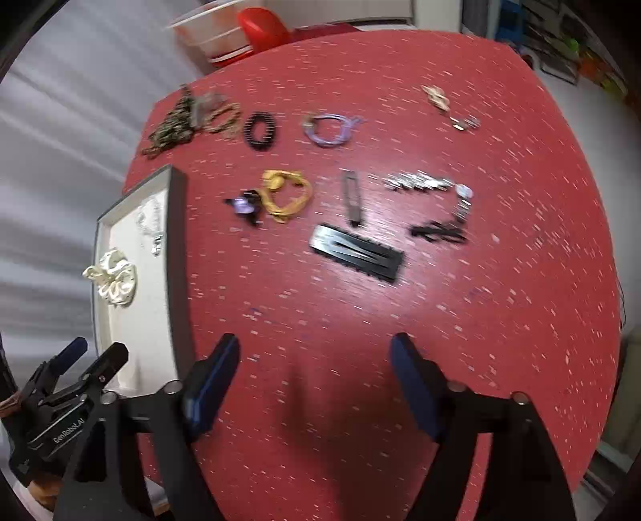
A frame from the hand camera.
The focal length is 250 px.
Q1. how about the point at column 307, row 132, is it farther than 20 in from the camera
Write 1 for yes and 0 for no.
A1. 0

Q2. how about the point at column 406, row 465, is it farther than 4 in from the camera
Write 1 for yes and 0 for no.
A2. 1

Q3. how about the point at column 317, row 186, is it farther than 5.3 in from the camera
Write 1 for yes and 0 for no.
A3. 1

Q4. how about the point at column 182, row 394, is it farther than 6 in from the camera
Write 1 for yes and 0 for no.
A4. 0

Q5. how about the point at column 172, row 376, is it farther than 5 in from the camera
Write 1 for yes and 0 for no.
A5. 1

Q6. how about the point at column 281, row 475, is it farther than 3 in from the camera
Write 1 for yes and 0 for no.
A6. 1

